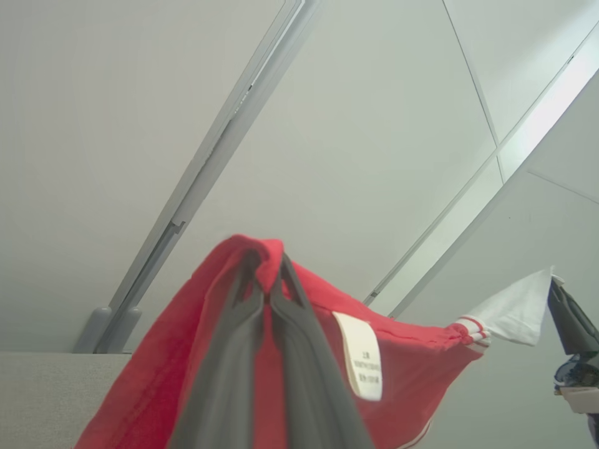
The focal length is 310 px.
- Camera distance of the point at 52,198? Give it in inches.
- 18.1 in
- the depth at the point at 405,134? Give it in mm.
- 950 mm
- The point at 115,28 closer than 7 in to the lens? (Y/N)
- N
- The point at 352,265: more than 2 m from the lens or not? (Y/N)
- N
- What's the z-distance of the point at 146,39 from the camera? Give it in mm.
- 441 mm
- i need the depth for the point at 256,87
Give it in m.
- 0.591 m
